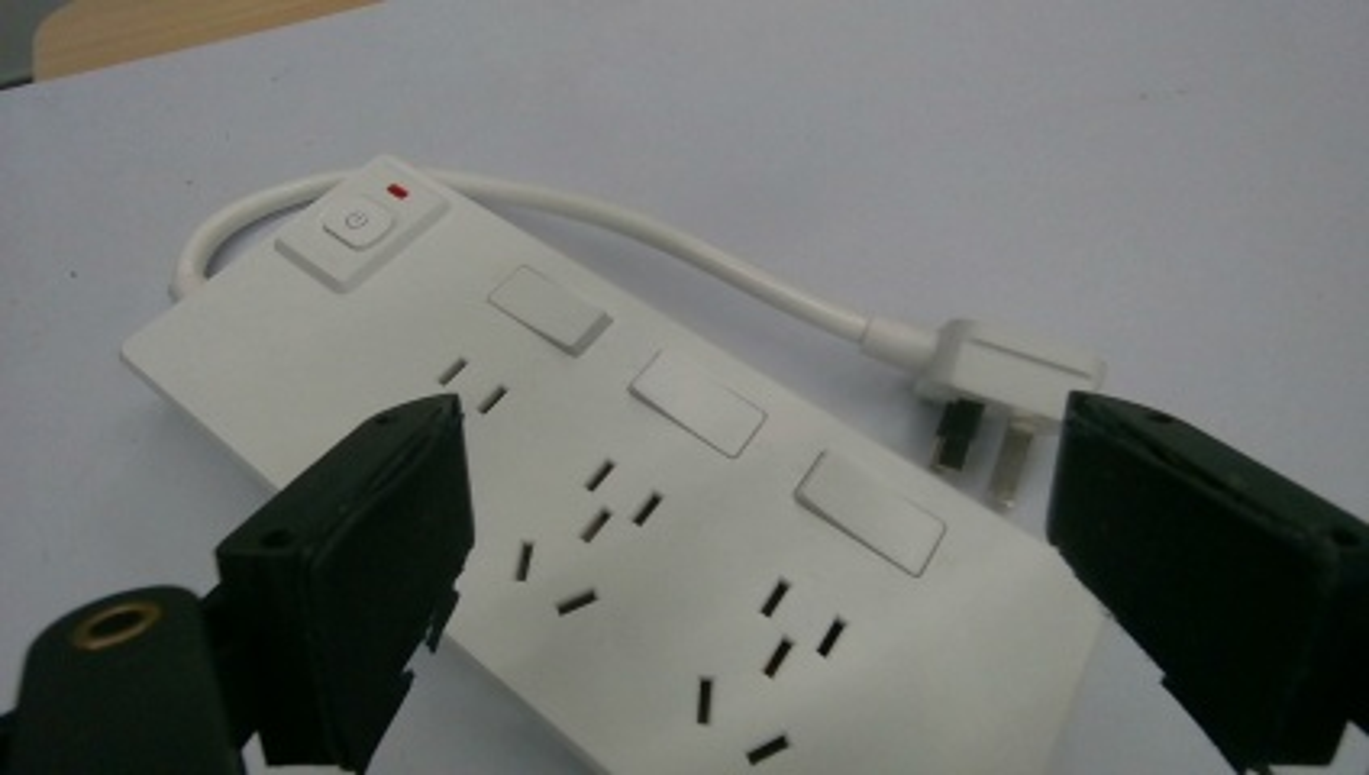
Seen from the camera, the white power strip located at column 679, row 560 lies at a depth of 140 mm.
